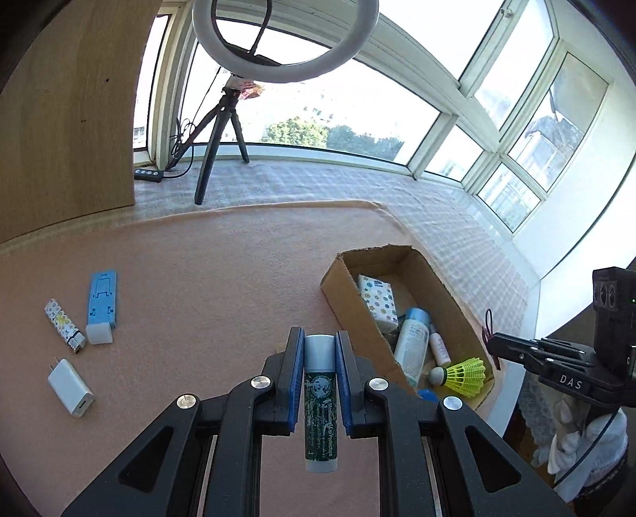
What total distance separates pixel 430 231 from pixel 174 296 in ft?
2.042

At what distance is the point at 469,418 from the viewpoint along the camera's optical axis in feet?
0.177

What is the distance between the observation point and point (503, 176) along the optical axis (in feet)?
3.814

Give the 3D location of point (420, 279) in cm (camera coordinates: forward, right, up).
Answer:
(38.3, 16.7, -1.3)

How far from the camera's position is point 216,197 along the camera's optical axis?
385mm

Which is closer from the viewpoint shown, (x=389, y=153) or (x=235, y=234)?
(x=235, y=234)

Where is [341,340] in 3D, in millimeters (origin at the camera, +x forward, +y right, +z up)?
(106, 10, -31)

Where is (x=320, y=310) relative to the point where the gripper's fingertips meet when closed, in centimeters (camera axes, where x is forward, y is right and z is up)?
(18.6, 0.1, -1.6)

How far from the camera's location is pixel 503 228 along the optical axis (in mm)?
1216

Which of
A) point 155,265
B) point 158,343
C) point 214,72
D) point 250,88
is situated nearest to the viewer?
point 158,343

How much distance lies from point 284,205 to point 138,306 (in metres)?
0.298

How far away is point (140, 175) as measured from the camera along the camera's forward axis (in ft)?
1.098

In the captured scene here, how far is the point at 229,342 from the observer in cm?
24.3

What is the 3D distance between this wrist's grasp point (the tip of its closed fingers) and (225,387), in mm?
147

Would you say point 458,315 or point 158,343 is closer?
point 158,343

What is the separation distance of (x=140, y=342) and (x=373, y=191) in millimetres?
633

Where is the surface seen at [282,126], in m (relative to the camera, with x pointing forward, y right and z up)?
(0.528, -0.092, 0.359)

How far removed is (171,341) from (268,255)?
0.179 metres

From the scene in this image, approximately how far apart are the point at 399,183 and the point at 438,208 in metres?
0.172

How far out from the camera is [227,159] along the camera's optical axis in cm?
47.7

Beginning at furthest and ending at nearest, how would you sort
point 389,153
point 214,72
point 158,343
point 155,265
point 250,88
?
point 389,153 > point 214,72 > point 250,88 > point 155,265 > point 158,343

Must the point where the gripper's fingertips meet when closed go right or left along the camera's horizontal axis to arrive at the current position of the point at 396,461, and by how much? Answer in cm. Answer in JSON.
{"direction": "right", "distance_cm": 1.8}

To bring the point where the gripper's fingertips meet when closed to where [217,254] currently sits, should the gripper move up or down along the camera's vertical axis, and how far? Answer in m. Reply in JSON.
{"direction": "up", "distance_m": 0.057}

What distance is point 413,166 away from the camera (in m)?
0.888

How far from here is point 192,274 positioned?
27.6 cm

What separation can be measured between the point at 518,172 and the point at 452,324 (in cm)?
143.6

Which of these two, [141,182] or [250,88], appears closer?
[250,88]
